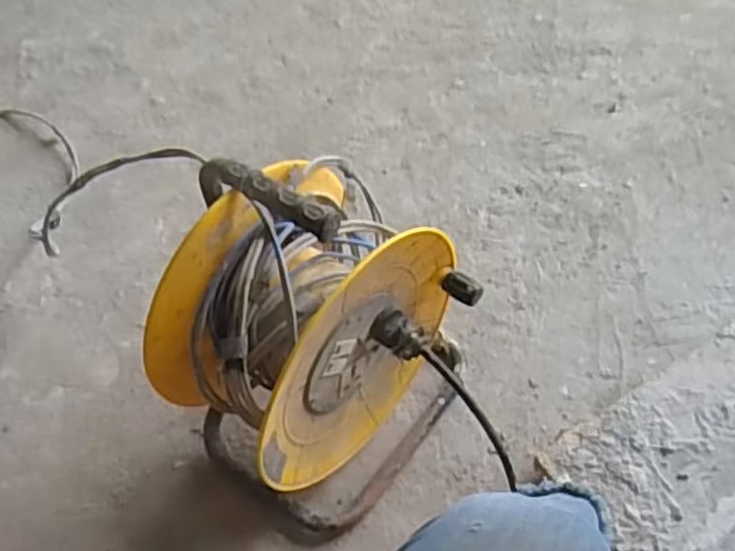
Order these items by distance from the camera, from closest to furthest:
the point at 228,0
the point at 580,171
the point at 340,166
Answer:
the point at 340,166 < the point at 580,171 < the point at 228,0

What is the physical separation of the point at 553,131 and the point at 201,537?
2.457 ft

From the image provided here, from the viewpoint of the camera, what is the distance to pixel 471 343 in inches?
34.41

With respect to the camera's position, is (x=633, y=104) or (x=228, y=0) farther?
(x=228, y=0)

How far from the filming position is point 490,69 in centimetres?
123.7

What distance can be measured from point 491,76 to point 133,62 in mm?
665

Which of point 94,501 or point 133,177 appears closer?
point 94,501

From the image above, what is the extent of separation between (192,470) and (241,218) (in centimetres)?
32.6

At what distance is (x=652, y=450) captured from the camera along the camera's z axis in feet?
2.391

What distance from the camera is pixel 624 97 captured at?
114.0cm

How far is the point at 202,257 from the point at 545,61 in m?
0.805

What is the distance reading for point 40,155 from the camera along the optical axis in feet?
3.990

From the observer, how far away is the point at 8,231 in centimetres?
110.7

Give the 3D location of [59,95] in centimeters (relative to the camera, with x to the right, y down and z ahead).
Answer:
(-54.8, -32.1, 133.0)

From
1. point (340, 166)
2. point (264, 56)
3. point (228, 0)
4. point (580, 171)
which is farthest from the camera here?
point (228, 0)

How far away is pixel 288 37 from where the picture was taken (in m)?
1.363

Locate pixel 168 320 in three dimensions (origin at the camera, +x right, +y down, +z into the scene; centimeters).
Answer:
(-17.3, 3.9, 64.4)

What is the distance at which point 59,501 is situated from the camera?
820 millimetres

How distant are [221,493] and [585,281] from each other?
50.4cm

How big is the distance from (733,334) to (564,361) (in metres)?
0.191

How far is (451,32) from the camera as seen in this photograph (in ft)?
4.368

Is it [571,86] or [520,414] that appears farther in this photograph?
[571,86]

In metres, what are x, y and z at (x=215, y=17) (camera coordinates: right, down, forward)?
(-0.295, -0.503, 1.444)
